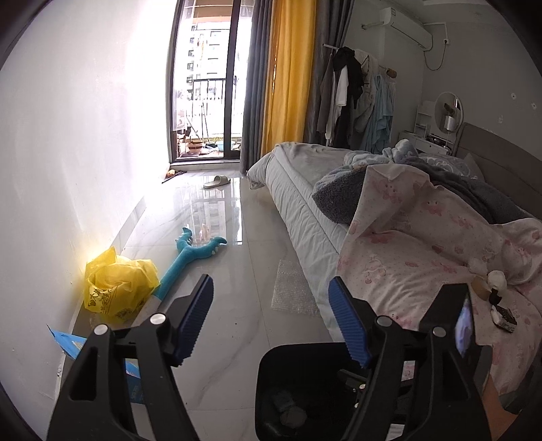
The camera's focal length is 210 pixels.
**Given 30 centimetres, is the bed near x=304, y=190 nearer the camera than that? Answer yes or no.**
No

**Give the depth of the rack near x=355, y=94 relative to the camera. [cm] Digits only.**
152.9

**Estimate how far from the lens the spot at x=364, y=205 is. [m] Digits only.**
0.382

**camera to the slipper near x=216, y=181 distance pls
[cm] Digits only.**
170.5

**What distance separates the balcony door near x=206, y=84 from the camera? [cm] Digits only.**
234.7

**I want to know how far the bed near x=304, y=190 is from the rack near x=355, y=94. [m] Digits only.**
1.502

